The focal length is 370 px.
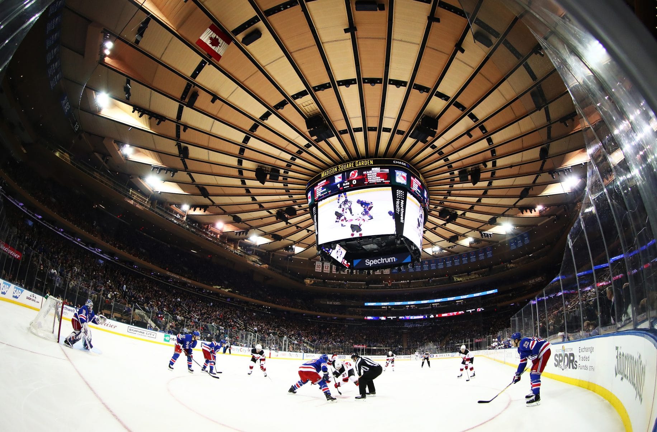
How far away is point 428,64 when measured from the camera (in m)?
12.1

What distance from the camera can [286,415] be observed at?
24.5 ft

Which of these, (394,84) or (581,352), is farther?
(394,84)

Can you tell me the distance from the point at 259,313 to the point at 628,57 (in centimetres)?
4405

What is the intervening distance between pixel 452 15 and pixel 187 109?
10.0 meters

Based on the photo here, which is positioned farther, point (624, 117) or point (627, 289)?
point (627, 289)

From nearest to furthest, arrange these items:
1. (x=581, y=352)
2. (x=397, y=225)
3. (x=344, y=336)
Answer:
(x=581, y=352) → (x=397, y=225) → (x=344, y=336)

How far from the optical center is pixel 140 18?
6.18m

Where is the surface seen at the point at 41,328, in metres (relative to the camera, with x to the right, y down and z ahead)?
(-8.38, 3.27, 10.79)

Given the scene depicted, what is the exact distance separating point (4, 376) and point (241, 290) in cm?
3827

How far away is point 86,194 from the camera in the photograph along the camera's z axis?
2622 centimetres

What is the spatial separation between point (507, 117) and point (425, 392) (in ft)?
33.9

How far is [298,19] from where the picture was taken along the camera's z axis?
10.6m

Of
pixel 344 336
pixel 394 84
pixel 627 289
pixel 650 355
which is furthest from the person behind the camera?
pixel 344 336

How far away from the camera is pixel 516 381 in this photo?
28.5 ft

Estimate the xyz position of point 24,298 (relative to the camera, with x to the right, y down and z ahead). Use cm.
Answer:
(-1037, 283, 1264)

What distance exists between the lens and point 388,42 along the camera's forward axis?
11.4m

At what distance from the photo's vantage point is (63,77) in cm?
421

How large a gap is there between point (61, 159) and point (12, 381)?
2235 cm

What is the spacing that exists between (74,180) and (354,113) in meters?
20.0

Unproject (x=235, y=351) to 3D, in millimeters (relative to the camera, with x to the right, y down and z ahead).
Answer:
(-6047, 8798, 23953)

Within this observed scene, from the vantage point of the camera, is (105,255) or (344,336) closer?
(105,255)

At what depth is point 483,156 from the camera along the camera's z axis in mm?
17266
